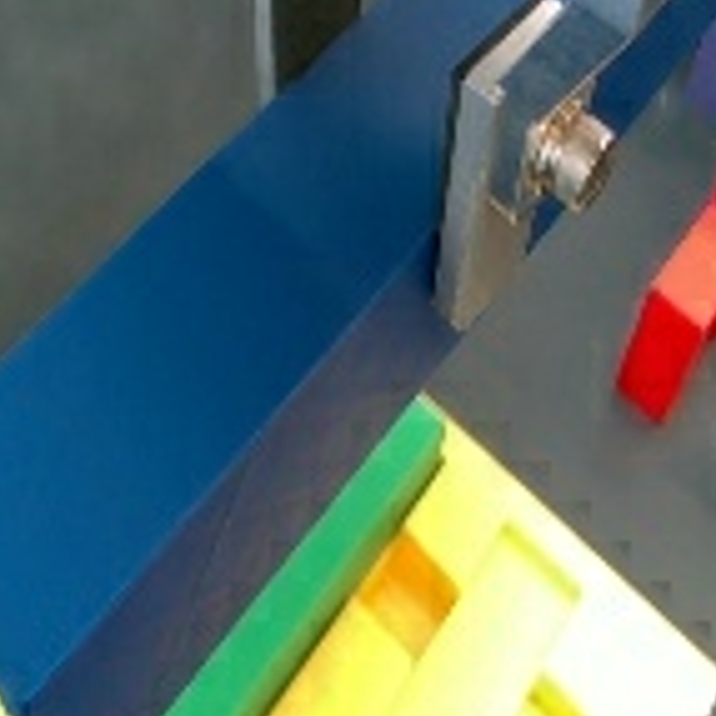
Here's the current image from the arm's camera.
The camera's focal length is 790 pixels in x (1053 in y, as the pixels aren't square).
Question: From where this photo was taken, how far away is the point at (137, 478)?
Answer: Close to 123 millimeters.

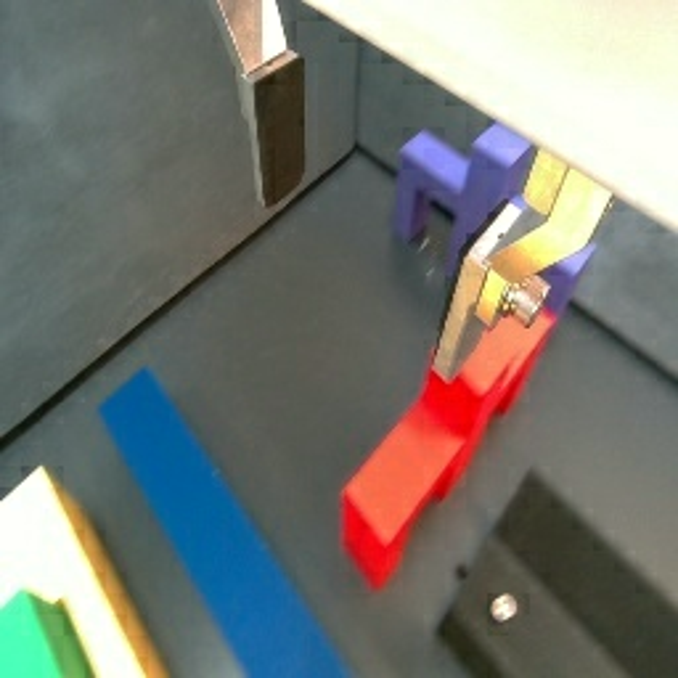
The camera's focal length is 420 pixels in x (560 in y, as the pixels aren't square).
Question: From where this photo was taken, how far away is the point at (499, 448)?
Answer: Close to 291 millimeters.

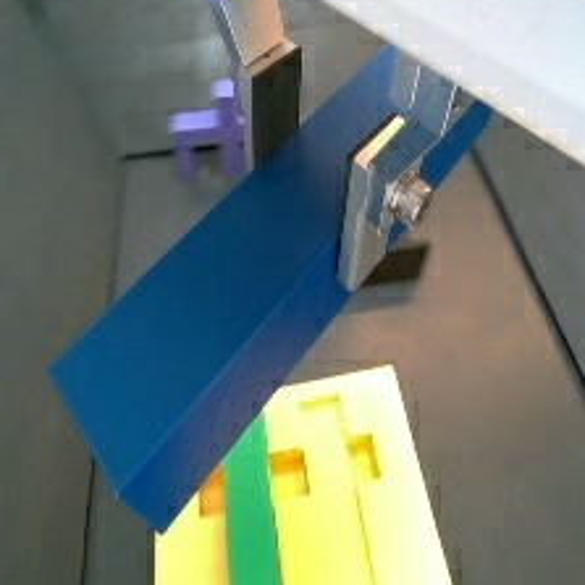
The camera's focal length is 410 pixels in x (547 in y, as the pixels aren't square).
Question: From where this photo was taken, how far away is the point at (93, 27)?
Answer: Close to 587 millimeters.

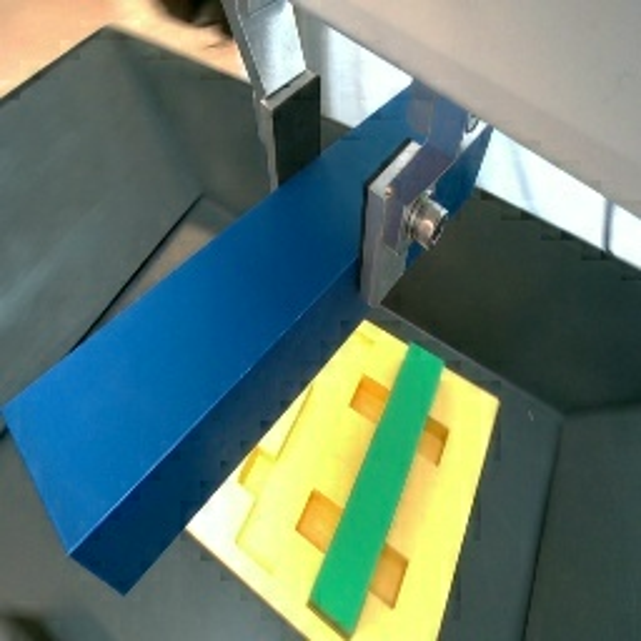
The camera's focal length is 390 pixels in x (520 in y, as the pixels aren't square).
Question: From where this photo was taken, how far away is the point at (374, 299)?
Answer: Close to 144 millimeters.

